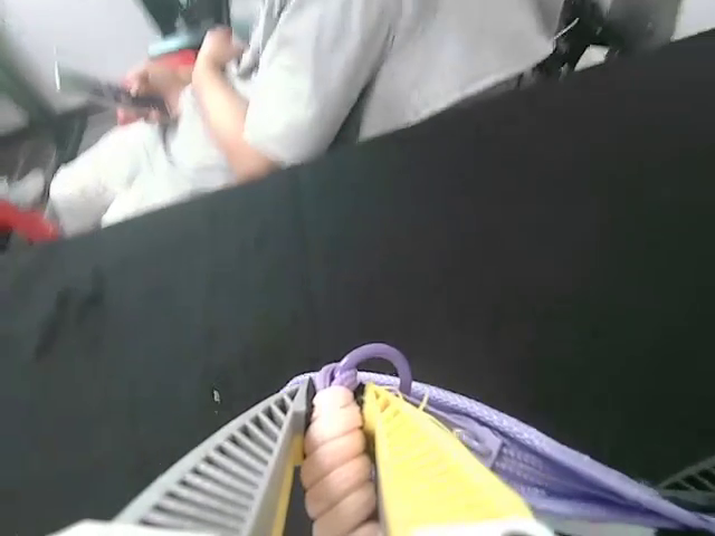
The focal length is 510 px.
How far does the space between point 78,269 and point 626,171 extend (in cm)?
55.8

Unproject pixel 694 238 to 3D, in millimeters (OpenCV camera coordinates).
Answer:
(259, -19, 378)

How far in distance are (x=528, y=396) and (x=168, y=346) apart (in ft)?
1.04

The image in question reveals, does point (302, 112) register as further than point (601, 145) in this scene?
Yes

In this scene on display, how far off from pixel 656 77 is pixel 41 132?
2.64 m

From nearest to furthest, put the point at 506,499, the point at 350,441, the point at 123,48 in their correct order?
1. the point at 506,499
2. the point at 350,441
3. the point at 123,48

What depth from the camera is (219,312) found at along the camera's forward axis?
18.73 inches

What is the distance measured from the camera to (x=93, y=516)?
0.40 metres

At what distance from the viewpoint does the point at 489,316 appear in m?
0.39

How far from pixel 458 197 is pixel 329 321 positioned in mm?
163

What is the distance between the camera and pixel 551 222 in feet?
1.38

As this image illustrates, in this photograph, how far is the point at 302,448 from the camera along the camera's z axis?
12.0 centimetres

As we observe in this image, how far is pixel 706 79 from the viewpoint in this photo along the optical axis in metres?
0.45

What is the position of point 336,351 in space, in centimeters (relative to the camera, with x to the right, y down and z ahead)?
(-0.7, 7.1, 41.6)

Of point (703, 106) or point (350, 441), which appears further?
point (703, 106)

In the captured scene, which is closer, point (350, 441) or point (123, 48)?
point (350, 441)

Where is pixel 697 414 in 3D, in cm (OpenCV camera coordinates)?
(21.9, 9.4, 31.5)

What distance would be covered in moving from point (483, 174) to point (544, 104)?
3.90 inches

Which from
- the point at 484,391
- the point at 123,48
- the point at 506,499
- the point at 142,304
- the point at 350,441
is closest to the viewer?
the point at 506,499

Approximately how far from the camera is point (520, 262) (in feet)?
1.34

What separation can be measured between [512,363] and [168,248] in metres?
0.37

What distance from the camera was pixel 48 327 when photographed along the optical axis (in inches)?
21.00

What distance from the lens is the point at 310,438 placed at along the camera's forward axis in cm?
11.9
